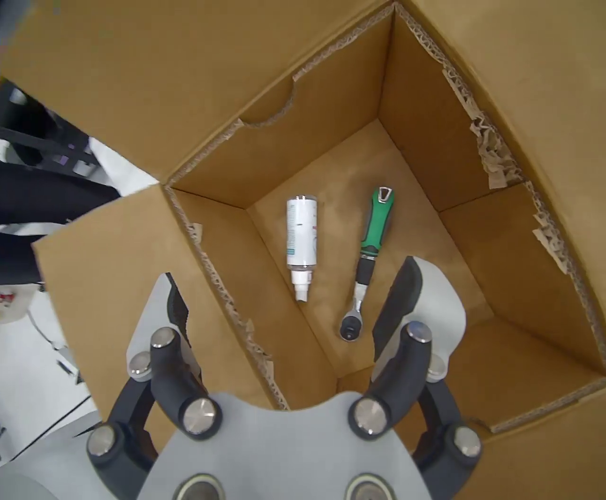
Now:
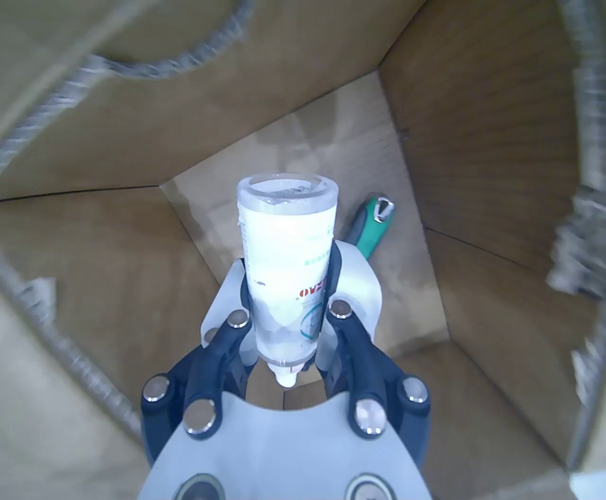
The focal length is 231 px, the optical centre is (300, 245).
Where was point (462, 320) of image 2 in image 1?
[491, 283]
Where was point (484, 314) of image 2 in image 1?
[497, 261]
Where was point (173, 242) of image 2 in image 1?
[254, 240]
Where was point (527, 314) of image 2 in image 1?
[509, 233]
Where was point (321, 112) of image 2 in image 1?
[344, 148]
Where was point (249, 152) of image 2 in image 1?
[301, 180]
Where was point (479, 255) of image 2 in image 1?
[469, 208]
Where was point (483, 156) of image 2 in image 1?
[435, 137]
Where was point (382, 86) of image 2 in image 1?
[382, 125]
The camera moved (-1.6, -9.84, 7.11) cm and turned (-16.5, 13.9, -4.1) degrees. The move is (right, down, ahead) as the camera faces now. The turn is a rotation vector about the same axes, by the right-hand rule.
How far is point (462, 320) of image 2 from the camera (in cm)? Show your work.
Same point in image 1: (491, 283)
Lens distortion: too large to triangulate
Depth ≈ 22.6 cm
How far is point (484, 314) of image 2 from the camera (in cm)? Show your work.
Same point in image 1: (497, 261)
Lens distortion: too large to triangulate
Depth ≈ 18.5 cm
